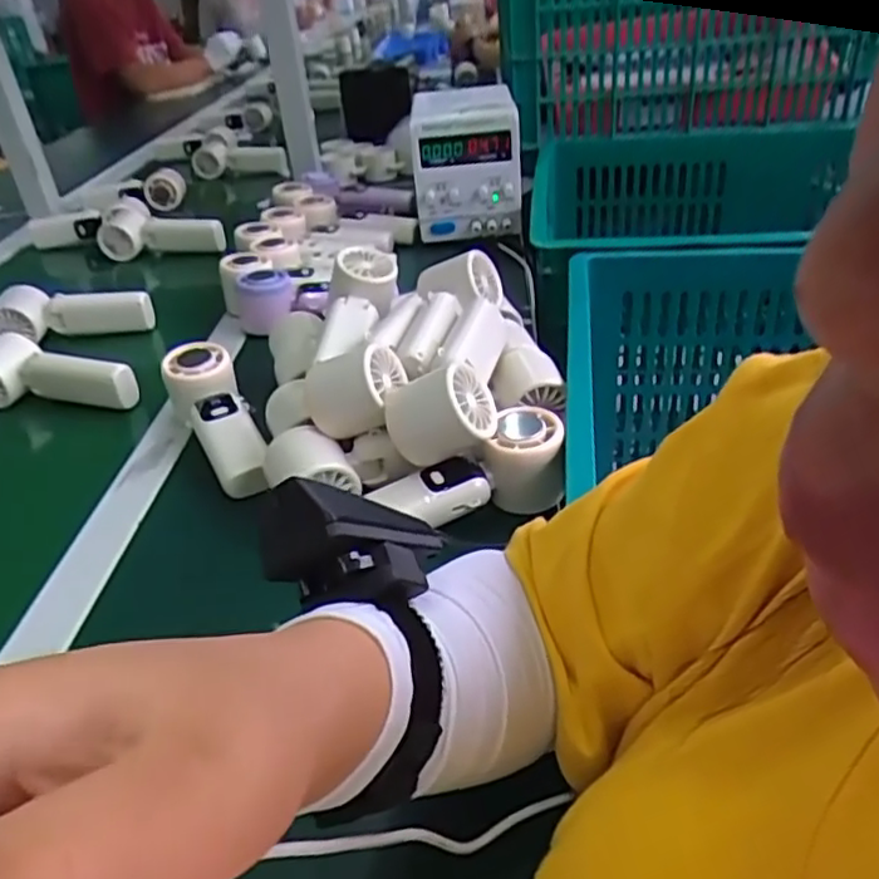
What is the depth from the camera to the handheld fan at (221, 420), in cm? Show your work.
Edges: (185, 343), (249, 497)
Actual size parallel to the image plane ~ 13.3 cm
Size in pixels = sqrt((249 - 185)**2 + (497 - 343)**2) = 167 px
Focal length ~ 750 px
Distance from the camera = focal length * actual size / size in pixels = 750 * 13.3 / 167 = 59.7 cm
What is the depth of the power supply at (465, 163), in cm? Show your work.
Edges: (465, 88), (465, 239)
Actual size parallel to the image plane ~ 19.1 cm
Size in pixels = 239 - 88 = 151 px
Distance from the camera = focal length * actual size / size in pixels = 750 * 19.1 / 151 = 94.9 cm
